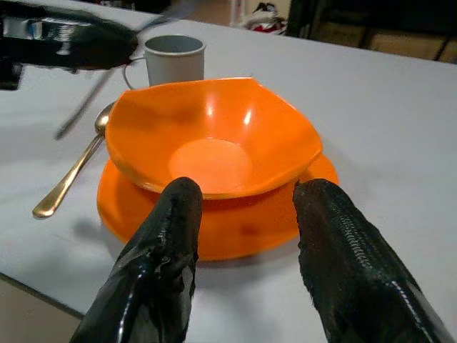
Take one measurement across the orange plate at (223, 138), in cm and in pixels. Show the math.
True size ≈ 18.8 cm
Opposite edges: (107, 146), (316, 133)
Size in the image = √((316 - 107)² + (146 - 133)²) = 209 px
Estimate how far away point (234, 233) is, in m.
0.247
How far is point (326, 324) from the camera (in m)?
0.071
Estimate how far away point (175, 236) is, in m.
0.068
